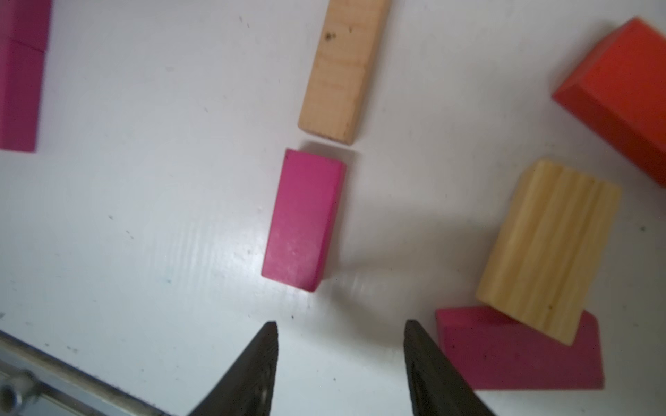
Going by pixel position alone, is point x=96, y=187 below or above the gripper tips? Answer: above
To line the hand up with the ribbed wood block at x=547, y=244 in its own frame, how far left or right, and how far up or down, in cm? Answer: 8.1 centimetres right / 3.4 centimetres up
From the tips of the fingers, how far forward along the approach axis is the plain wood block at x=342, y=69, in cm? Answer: 6.1 centimetres
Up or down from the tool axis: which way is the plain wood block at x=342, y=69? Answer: up
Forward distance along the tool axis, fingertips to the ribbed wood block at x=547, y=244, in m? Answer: 0.012 metres
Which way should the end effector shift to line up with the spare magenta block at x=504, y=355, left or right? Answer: right
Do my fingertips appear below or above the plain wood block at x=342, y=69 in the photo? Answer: below
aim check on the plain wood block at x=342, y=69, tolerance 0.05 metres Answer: no
